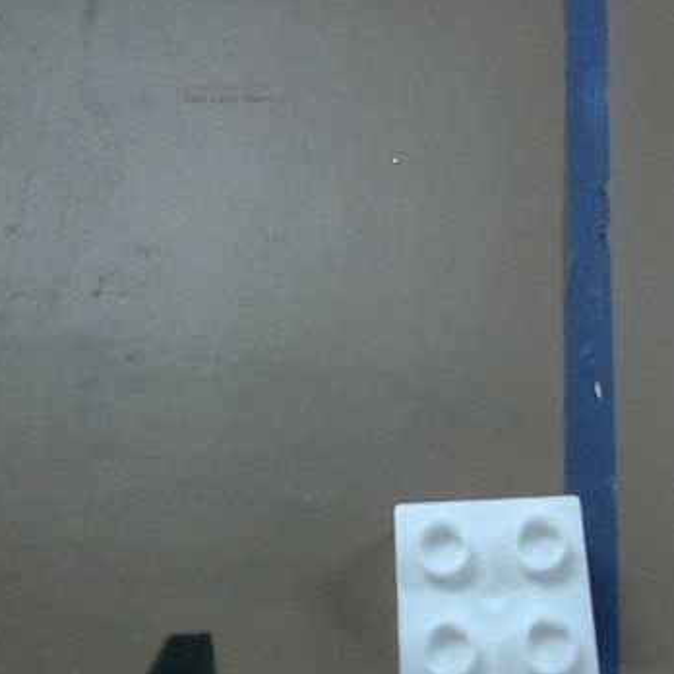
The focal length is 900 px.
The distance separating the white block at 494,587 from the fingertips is 2.1 cm.
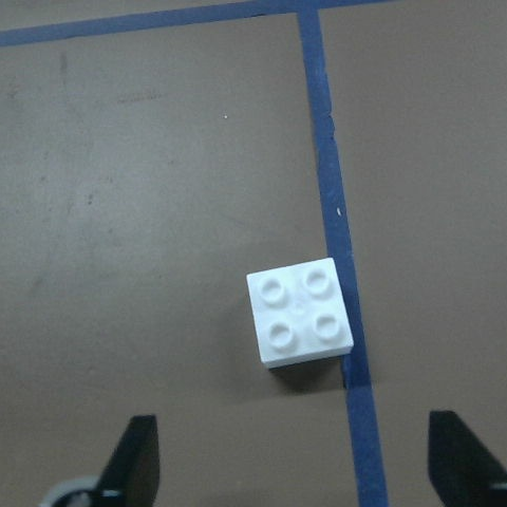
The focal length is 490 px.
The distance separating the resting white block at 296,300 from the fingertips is 4.3 cm.
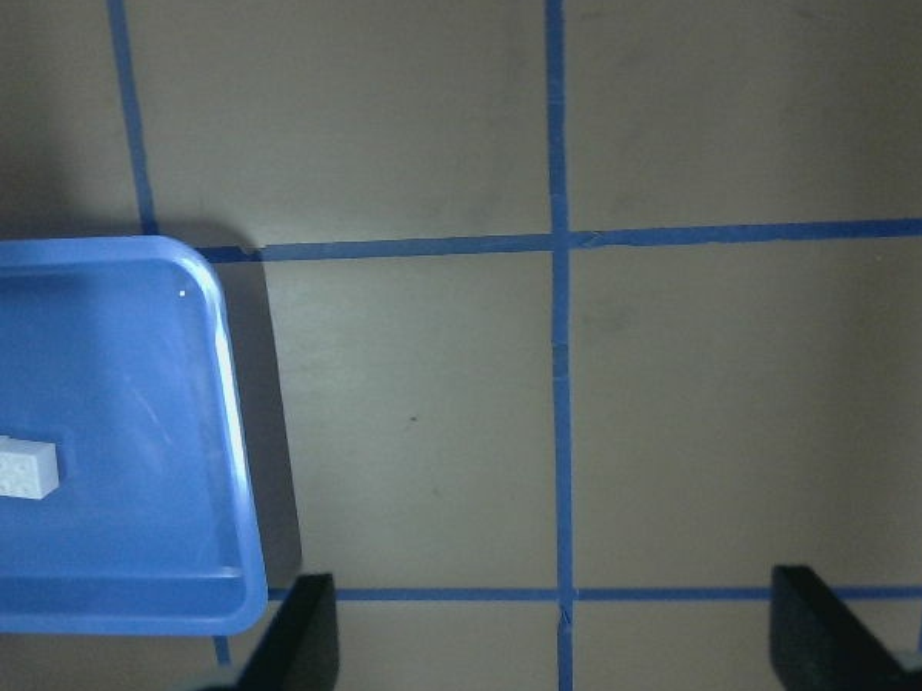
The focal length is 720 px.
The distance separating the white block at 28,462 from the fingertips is 42.8 cm.
